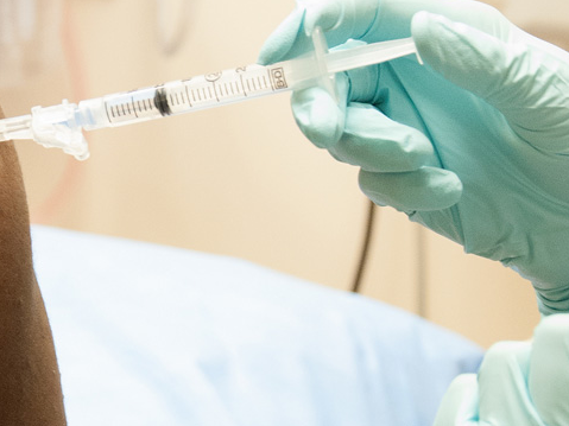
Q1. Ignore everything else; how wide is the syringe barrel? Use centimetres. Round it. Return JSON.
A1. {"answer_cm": 1}

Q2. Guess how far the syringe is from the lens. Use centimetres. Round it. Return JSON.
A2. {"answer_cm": 39}

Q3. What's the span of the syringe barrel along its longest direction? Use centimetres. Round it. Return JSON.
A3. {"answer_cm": 8}

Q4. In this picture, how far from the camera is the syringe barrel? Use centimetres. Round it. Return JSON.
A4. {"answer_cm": 39}

